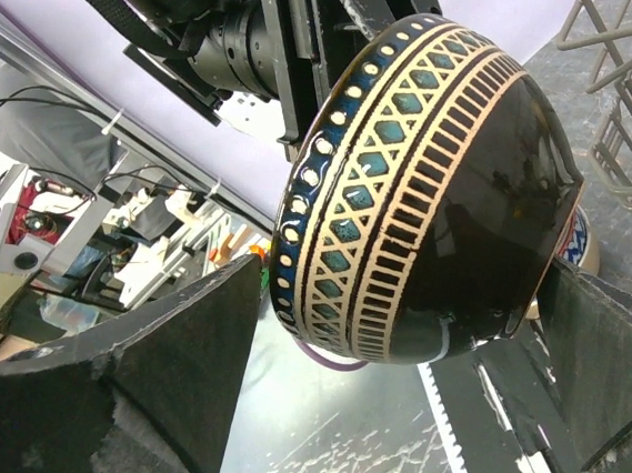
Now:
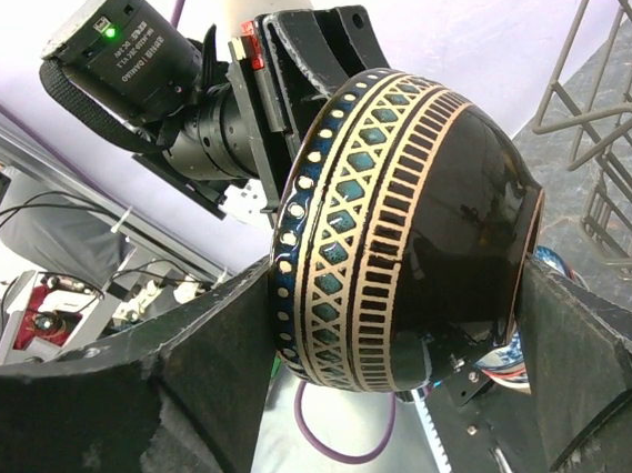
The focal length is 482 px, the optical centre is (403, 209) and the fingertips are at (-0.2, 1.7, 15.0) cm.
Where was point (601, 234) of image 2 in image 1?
[610, 163]
